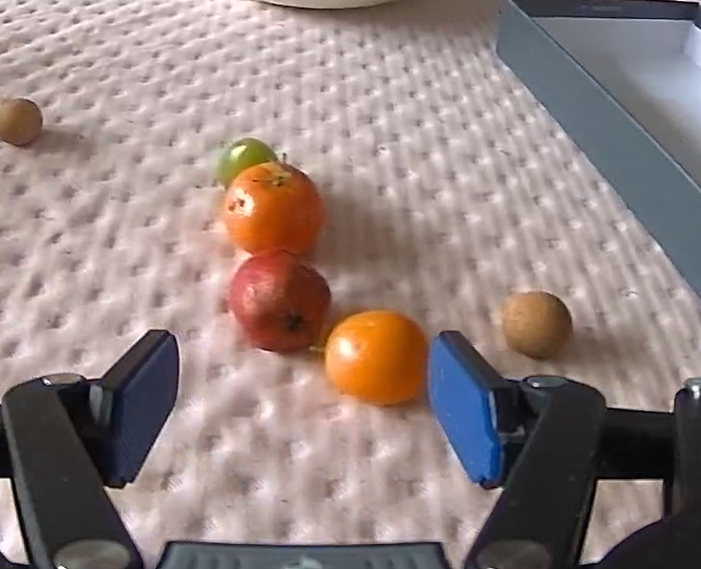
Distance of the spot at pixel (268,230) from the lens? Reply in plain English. About 26.8 centimetres from the camera.
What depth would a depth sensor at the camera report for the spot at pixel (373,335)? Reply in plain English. Depth: 22.8 centimetres.
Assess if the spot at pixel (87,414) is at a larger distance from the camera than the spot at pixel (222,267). no
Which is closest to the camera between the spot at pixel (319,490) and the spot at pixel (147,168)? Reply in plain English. The spot at pixel (319,490) is nearer the lens.
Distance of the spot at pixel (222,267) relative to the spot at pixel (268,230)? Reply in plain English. ~2.6 centimetres
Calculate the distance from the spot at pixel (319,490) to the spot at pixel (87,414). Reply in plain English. roughly 12.5 centimetres
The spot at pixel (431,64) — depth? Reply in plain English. It's about 42.1 centimetres away.
